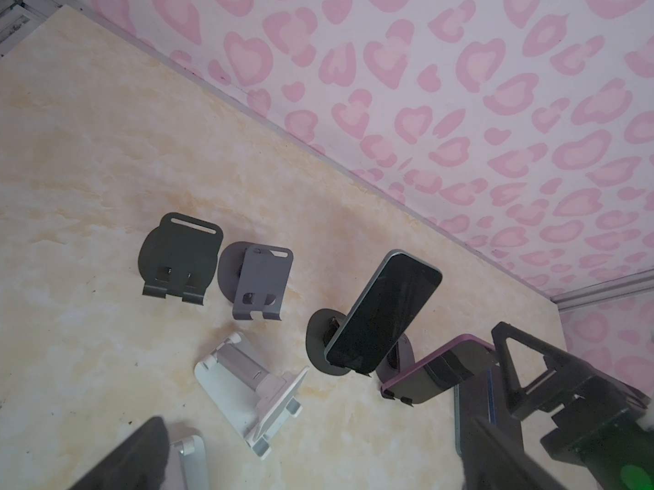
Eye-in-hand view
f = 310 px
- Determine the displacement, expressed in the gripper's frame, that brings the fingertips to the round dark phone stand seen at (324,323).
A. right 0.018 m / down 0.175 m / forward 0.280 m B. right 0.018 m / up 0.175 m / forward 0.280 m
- A
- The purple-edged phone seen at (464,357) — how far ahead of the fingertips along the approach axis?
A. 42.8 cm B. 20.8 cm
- B
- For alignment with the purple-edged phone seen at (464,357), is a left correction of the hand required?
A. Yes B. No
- B
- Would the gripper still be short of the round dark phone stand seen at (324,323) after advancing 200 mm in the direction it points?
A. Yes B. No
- A
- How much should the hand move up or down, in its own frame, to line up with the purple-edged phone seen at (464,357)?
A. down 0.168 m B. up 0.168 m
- A
